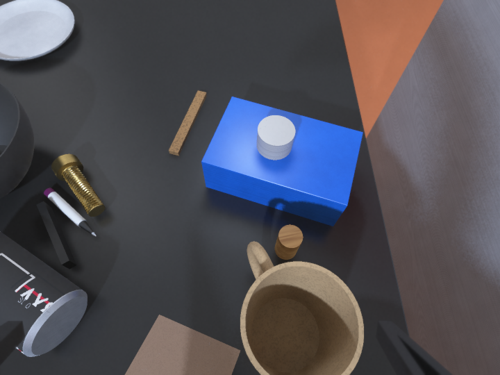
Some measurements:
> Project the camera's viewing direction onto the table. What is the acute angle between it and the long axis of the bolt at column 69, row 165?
43 deg
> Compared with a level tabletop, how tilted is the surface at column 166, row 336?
15 deg
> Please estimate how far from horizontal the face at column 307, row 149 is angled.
0 deg
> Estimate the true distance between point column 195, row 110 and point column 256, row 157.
14.5 centimeters
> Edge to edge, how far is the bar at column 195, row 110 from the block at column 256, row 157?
5.0 centimeters
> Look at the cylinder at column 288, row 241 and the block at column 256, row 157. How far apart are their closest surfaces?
3.2 centimeters
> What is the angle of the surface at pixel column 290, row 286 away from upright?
5 deg
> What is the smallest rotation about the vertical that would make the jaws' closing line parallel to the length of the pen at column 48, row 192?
39 deg
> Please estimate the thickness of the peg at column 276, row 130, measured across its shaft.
4.0 centimeters
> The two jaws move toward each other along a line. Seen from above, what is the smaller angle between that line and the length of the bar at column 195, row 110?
74 deg
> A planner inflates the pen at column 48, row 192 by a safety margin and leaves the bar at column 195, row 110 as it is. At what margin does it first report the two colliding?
12.7 centimeters
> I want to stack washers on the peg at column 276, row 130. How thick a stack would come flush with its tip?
2.7 centimeters
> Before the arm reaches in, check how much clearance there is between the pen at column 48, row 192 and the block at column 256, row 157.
13.5 centimeters
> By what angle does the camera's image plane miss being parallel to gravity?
62 deg
